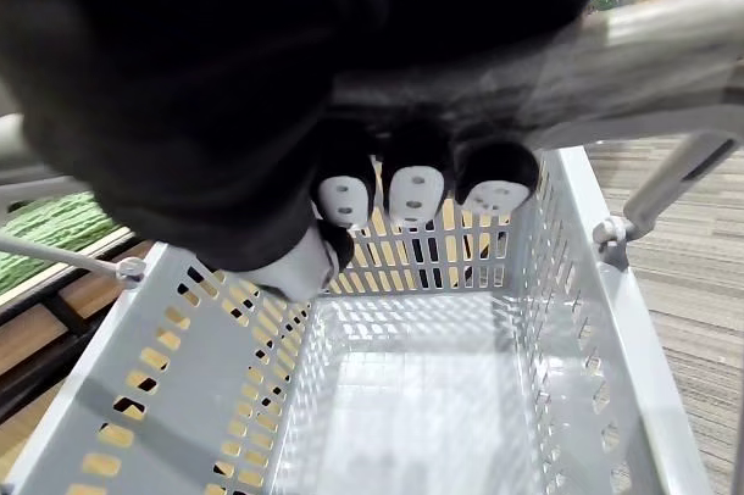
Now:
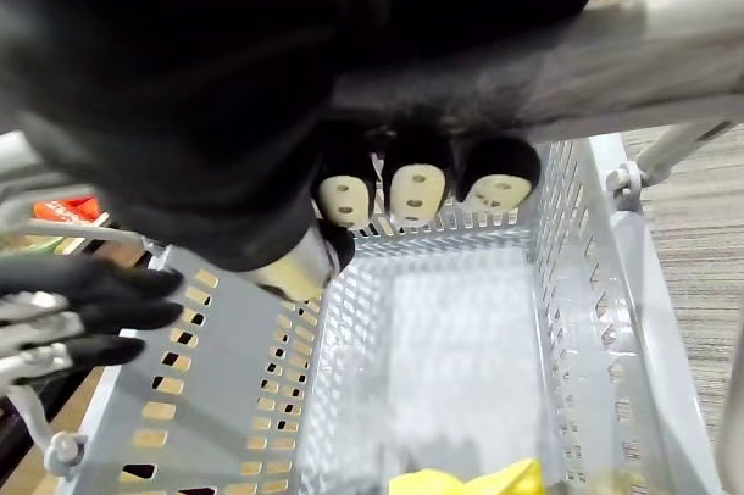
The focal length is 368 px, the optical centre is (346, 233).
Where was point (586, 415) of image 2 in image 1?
out of view
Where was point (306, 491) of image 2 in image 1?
out of view
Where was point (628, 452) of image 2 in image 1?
out of view
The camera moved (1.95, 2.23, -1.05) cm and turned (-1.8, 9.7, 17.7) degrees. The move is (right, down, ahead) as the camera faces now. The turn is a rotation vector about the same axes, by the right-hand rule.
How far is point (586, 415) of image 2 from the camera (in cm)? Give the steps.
In image 1: out of view, so can't triangulate
Depth by eye ≈ 19.0 cm
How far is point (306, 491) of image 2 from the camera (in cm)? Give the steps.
In image 1: out of view, so can't triangulate
Depth by eye ≈ 31.0 cm
